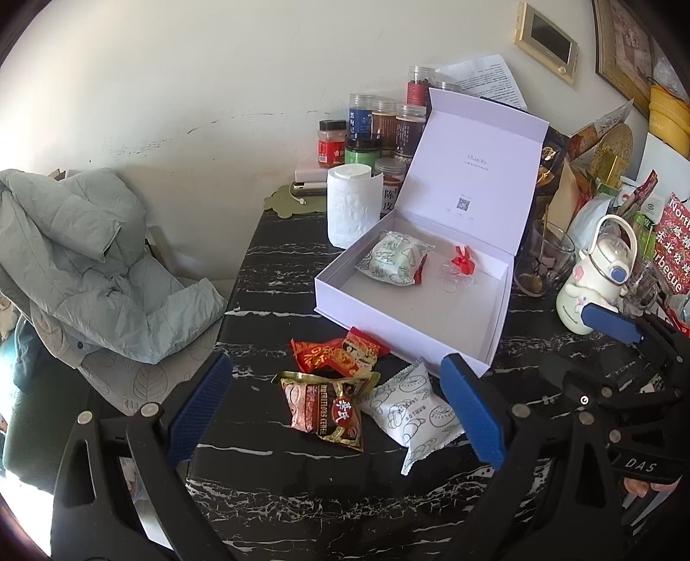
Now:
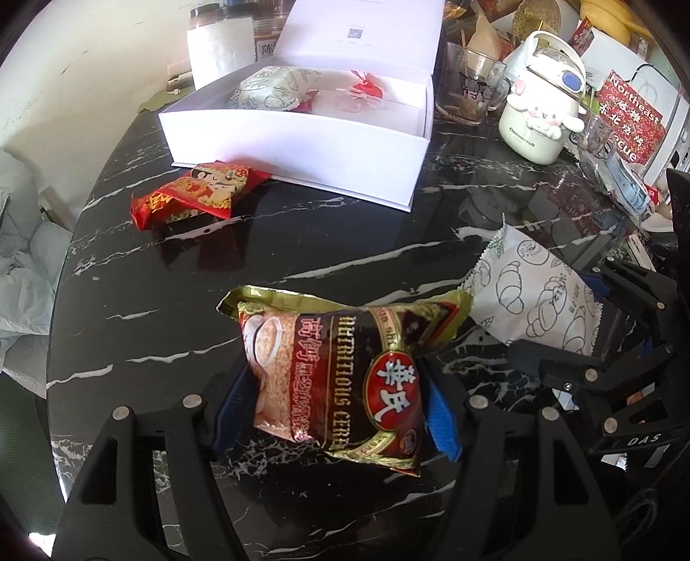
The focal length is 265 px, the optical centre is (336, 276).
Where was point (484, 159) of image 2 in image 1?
[534, 338]
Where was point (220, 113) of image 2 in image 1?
[368, 308]
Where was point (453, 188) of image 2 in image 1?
[502, 372]
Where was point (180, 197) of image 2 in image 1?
[338, 368]
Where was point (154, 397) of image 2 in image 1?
[303, 475]
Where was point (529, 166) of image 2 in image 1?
[569, 338]
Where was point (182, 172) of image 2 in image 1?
[324, 322]
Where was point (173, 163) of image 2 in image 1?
[315, 308]
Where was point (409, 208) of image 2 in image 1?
hidden
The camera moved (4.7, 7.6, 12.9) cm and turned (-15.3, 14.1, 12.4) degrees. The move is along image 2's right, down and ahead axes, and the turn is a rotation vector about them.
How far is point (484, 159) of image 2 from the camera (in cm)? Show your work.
In image 1: (534, 338)
Lens distortion: too large to triangulate
Depth by eye: about 24.3 cm
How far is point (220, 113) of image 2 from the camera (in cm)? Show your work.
In image 1: (368, 308)
Lens distortion: too large to triangulate
Depth by eye: about 15.2 cm
